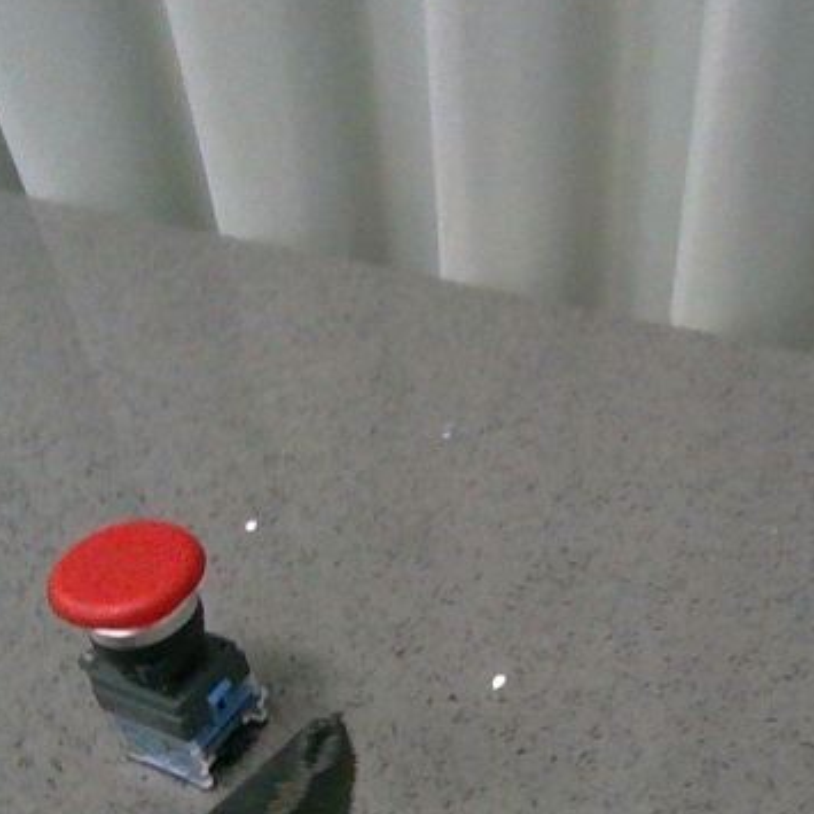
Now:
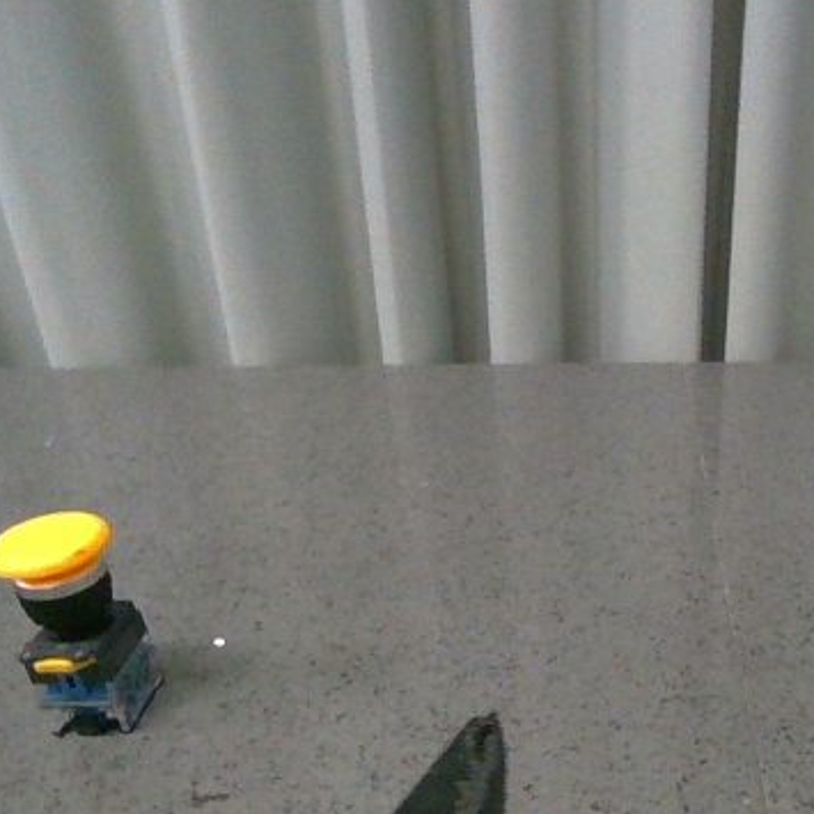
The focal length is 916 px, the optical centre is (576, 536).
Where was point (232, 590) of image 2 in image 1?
out of view
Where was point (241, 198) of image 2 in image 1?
[758, 98]
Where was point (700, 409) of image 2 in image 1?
out of view
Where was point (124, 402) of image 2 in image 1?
[540, 373]
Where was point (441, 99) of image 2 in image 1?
out of view
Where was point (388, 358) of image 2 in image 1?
out of view
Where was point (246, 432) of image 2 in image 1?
[714, 477]
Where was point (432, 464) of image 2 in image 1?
out of view
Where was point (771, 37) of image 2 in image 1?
out of view
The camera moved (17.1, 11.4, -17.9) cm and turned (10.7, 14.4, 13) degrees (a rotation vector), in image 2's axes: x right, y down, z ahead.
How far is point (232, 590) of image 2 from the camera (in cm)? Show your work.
Match in image 1: out of view, so can't triangulate
Depth ~ 42.0 cm
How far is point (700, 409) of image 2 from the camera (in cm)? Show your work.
Match in image 1: out of view, so can't triangulate
Depth ~ 59.8 cm
